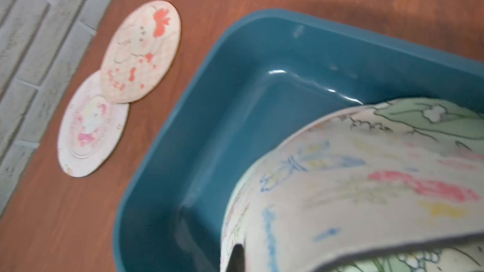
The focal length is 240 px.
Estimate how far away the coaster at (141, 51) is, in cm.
38.1
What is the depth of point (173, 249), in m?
0.240
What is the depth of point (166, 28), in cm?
37.5
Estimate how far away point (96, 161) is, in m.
0.364
